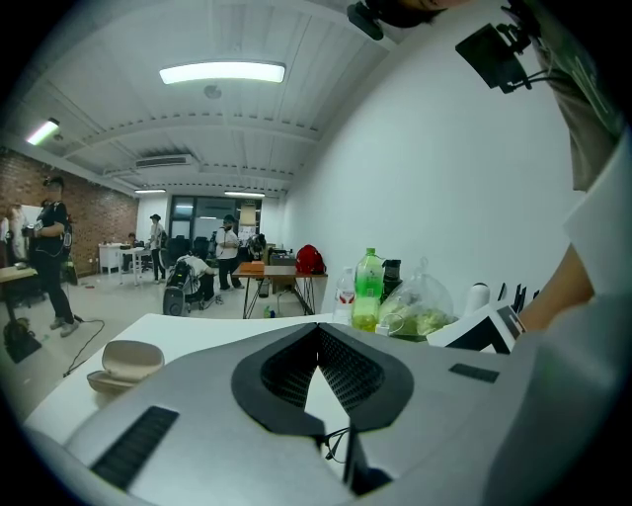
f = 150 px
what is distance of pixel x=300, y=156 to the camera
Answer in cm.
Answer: Close to 282.3 centimetres.
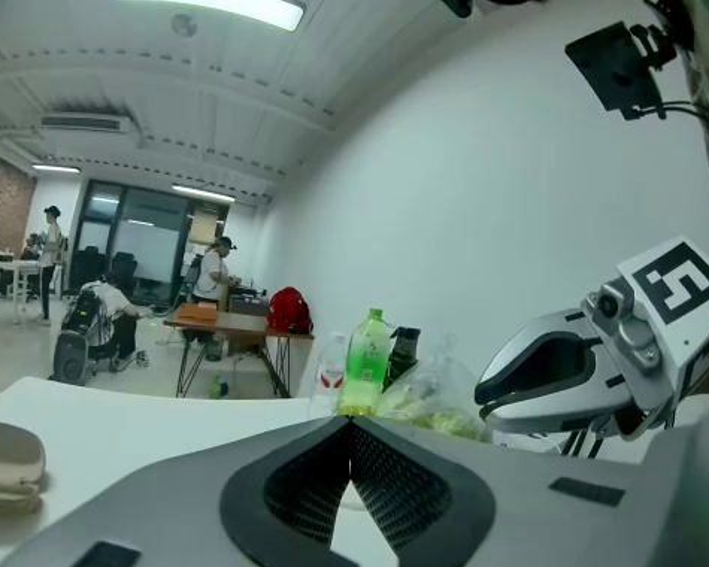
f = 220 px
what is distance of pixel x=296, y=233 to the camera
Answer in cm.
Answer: Close to 239.6 centimetres.
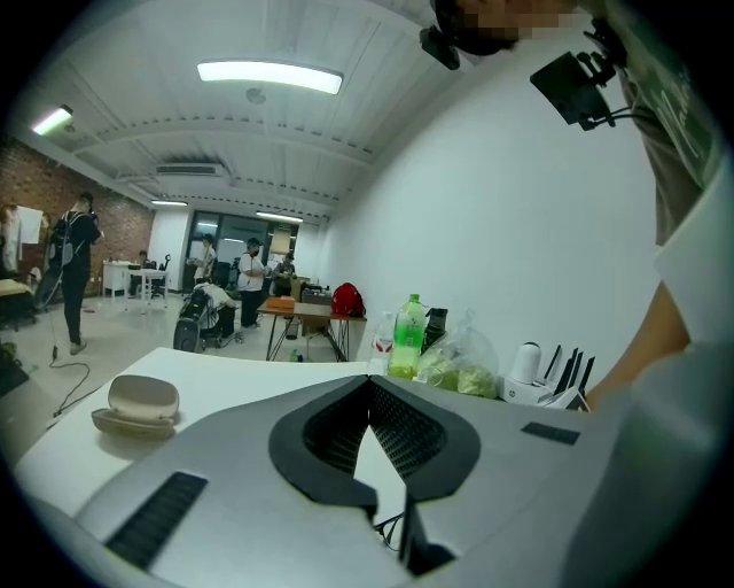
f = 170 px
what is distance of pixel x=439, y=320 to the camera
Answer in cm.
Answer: Close to 69.4 centimetres.
